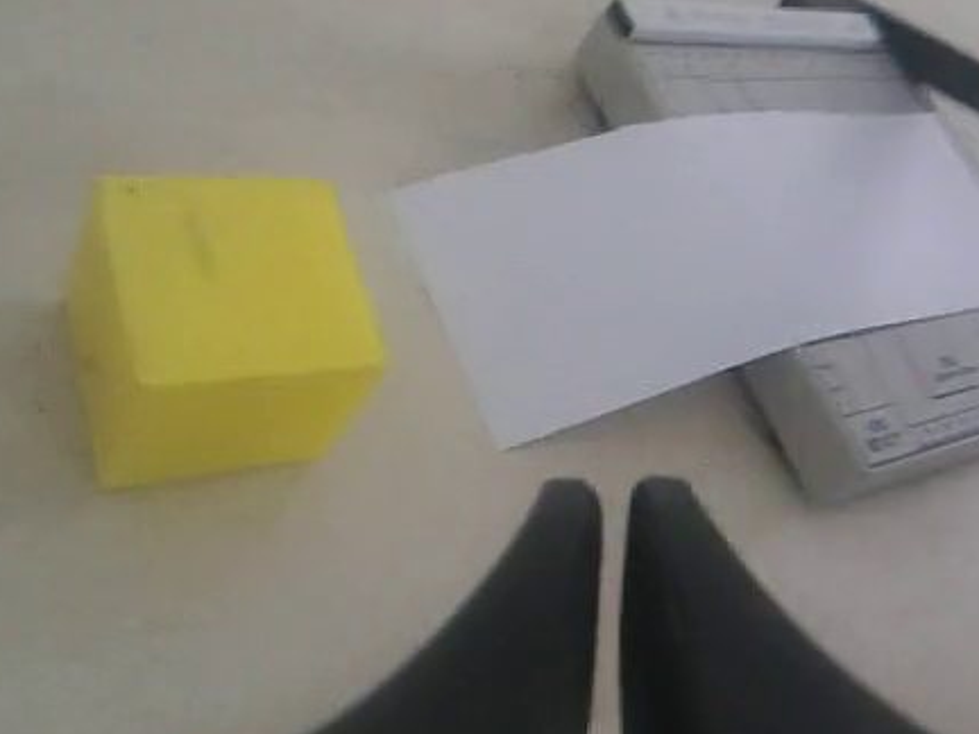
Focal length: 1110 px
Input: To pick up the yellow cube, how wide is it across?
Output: 82 mm
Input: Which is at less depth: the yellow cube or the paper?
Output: the yellow cube
